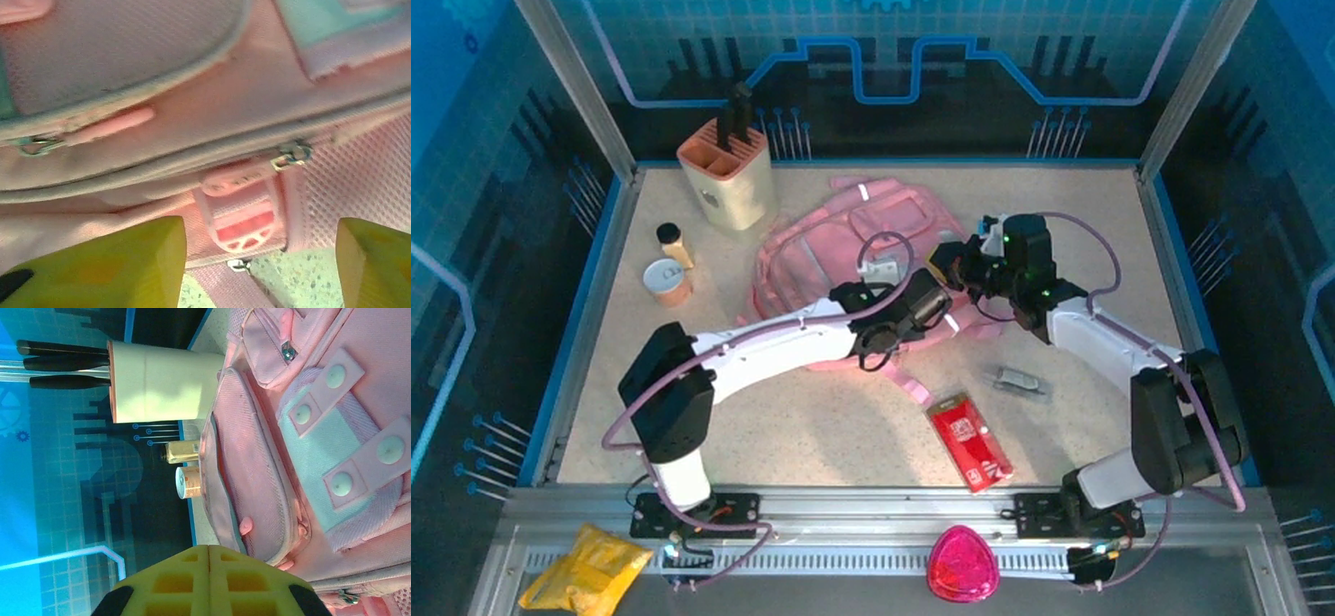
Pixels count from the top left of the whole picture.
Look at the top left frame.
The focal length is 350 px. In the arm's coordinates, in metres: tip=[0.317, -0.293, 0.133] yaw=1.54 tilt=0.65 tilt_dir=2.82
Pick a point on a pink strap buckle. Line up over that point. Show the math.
Pink strap buckle: at (242, 215)
Where the gripper would land: (234, 210)
Error right in the picture ≈ 0.004 m
Error up in the picture ≈ -0.003 m
Picture right, in the arm's axes = (cos(yaw), sin(yaw)) = (cos(1.54), sin(1.54)) = (0.031, 1.000)
Picture up, in the arm's axes = (-sin(yaw), cos(yaw)) = (-1.000, 0.031)
Move = error right * picture right + error up * picture up = 0.004 * (0.031, 1.000) + (-0.003) * (-1.000, 0.031) = (0.003, 0.004) m
Target = tip + move = (0.317, -0.293) + (0.003, 0.004) = (0.320, -0.289) m
Distance to move = sqrt(0.003^2 + 0.004^2) = 0.005 m
Lined up to begin with (within 0.02 m)? 0.005 < 0.02, so yes
